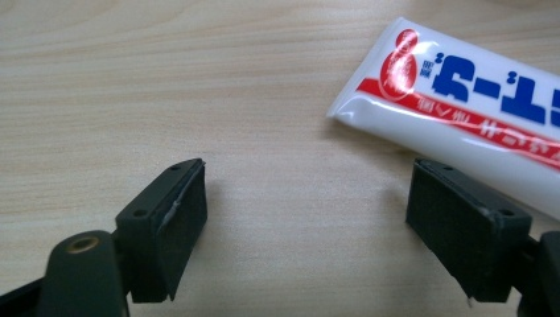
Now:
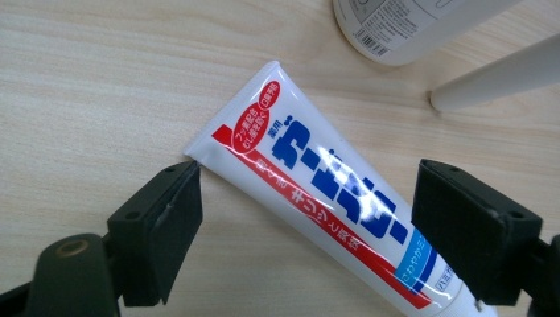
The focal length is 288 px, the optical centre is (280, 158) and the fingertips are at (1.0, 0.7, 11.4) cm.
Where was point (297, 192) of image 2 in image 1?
[488, 122]
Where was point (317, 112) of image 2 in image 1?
[471, 45]
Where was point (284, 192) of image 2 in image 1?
[468, 127]
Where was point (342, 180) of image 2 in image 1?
[546, 100]
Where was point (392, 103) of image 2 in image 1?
[555, 35]
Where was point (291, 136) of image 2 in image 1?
[450, 71]
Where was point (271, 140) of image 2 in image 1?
[426, 80]
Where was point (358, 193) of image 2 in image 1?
out of view
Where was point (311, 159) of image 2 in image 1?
[487, 87]
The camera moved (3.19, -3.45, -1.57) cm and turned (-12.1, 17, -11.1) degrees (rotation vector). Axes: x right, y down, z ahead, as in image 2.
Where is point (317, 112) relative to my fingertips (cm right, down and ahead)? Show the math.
Match in image 1: (471, 45)
Lens distortion: small
Without the rotation = (471, 45) rotated by (12.1, -17, 11.1) degrees = (398, 22)
Parallax in y = 22 - 112 = -90 px
Pixels from centre = 22 - 158 = -136 px
Depth = (focal length * move down - pixels from centre * move ahead) / parallax = (288 * (-3.45) - (-136) * (-1.57)) / (-90) = (-993.6 - 213.52) / (-90) = -1207.12 / (-90) = 13.4 cm
Right of the camera = (x - centre x) * depth / focal length = (317 - 280) * 13.4 / 288 = 1.7 cm
Down from the camera = (y - centre y) * depth / focal length = (112 - 158) * 13.4 / 288 = -2.1 cm
Offset = (right, down, depth) - fingertips = (1.7, -2.1, 13.4) - (1.0, 0.7, 11.4) = (0.7, -2.8, 2.0) cm
Between the fingers? no
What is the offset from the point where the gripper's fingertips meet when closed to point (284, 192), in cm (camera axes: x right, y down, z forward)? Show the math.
Match in image 1: (468, 127)
Lens distortion: small
Without the rotation = (468, 127) rotated by (12.1, -17, 11.1) degrees = (375, 98)
Parallax in y = 98 - 192 = -94 px
Pixels from centre = 98 - 158 = -60 px
Depth = (focal length * move down - pixels from centre * move ahead) / parallax = (288 * (-3.45) - (-60) * (-1.57)) / (-94) = (-993.6 - 94.2) / (-94) = -1087.8 / (-94) = 11.6 cm
Right of the camera = (x - centre x) * depth / focal length = (284 - 280) * 11.6 / 288 = 0.2 cm
Down from the camera = (y - centre y) * depth / focal length = (192 - 158) * 11.6 / 288 = 1.4 cm
Offset = (right, down, depth) - fingertips = (0.2, 1.4, 11.6) - (1.0, 0.7, 11.4) = (-0.8, 0.7, 0.2) cm
Between the fingers? yes
